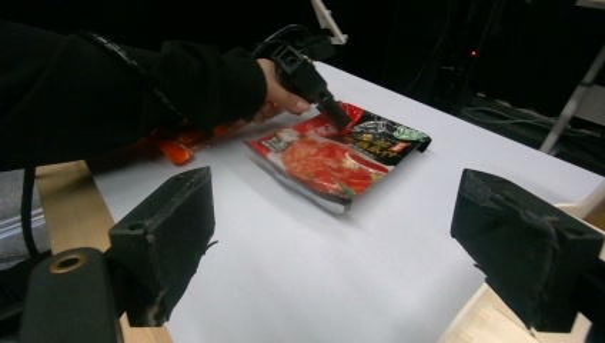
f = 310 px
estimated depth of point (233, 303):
24 cm
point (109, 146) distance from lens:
34 cm
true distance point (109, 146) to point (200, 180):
31 cm
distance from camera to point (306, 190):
32 cm
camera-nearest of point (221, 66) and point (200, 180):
Point (200, 180)
